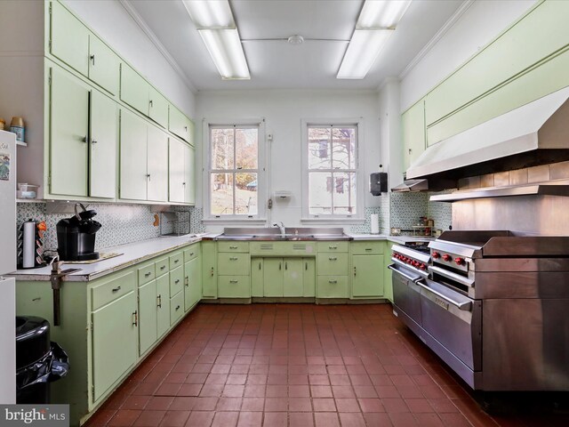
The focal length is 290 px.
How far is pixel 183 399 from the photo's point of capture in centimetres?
202

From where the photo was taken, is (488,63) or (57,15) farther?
(488,63)

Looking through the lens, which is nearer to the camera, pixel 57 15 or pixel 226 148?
pixel 57 15

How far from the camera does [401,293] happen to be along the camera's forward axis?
3037 mm

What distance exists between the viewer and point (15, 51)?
1821mm

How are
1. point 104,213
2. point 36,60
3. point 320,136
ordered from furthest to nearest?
point 320,136 → point 104,213 → point 36,60

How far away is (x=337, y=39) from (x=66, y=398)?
387cm

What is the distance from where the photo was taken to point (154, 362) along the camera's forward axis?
8.18 ft

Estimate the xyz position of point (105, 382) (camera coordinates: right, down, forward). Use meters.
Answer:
(-1.16, 1.10, 1.90)

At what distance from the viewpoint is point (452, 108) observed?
288cm

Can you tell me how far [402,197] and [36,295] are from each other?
401 centimetres

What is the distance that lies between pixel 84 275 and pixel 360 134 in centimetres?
405

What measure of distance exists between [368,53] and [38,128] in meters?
3.16

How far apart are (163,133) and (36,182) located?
1.80 metres

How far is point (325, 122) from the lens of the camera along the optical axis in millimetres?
4609

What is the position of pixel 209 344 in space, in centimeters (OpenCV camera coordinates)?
(-72, 126, 283)

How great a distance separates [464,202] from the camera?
304cm

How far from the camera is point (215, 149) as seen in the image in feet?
15.6

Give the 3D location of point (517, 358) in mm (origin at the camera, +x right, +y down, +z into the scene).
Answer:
(1460, 904, 1841)

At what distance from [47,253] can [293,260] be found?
2660mm

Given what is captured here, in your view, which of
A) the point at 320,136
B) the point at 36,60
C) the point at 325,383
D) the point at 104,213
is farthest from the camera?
the point at 320,136

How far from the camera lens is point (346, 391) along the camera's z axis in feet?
6.87

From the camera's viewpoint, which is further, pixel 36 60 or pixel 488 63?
pixel 488 63
